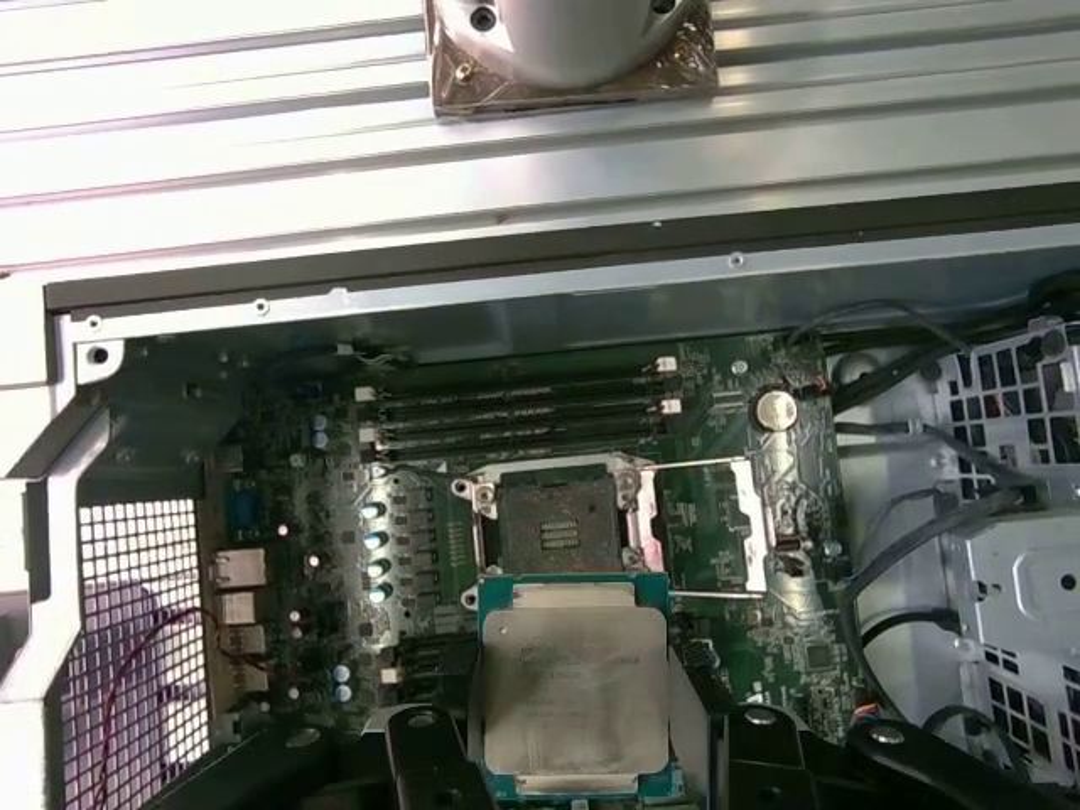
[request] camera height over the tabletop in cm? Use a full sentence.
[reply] The camera is 35.6 centimetres above the tabletop.
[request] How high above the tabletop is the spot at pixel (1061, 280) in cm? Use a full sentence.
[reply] The spot at pixel (1061, 280) is 8.1 centimetres above the tabletop.
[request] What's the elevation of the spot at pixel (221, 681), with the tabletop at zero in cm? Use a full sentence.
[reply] Measured up from the tabletop, the spot at pixel (221, 681) is at 4.4 centimetres.
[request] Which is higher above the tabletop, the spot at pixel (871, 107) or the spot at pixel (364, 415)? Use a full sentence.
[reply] Of the spot at pixel (871, 107) and the spot at pixel (364, 415), the spot at pixel (364, 415) is higher.
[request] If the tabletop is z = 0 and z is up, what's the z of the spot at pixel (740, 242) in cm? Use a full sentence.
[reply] The spot at pixel (740, 242) is 16.8 centimetres above the tabletop.
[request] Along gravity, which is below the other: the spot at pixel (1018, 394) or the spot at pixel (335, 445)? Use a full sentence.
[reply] The one that's lower is the spot at pixel (335, 445).
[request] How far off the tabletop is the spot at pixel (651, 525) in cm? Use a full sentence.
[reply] Relative to the tabletop, the height of the spot at pixel (651, 525) is 1.9 centimetres.
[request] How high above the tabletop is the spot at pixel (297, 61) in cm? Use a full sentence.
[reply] Relative to the tabletop, the height of the spot at pixel (297, 61) is 0.0 centimetres.
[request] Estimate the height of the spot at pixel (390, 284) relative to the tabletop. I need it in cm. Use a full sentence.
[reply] The spot at pixel (390, 284) is 16.8 centimetres above the tabletop.
